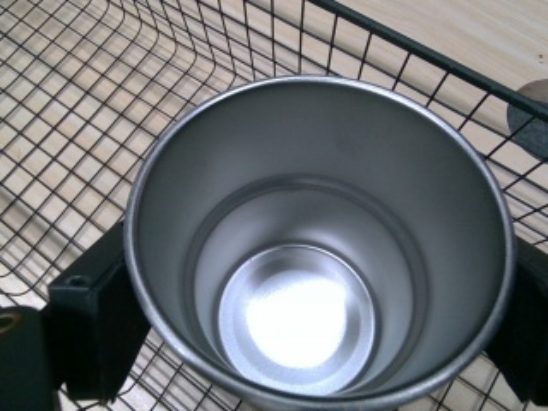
Question: Ranking the spot at pixel (297, 21) and the cup at (315, 249) by distance from the camera, which comes out farther?
Answer: The spot at pixel (297, 21) is the farther one.

Question: Depth comparison between the spot at pixel (488, 202) and the spot at pixel (137, 132): which is farther?
Answer: It would be the spot at pixel (137, 132).

Question: Guess how far the spot at pixel (494, 221) is from the lens. (Unit: cm)
Answer: Depth: 7.3 cm.

Question: Camera distance of the spot at pixel (536, 33) (cm)?
Answer: 20.0 cm or so.

Question: Going by depth from the camera, is the spot at pixel (107, 293) the nearer one relative to the spot at pixel (125, 57)?
Answer: yes

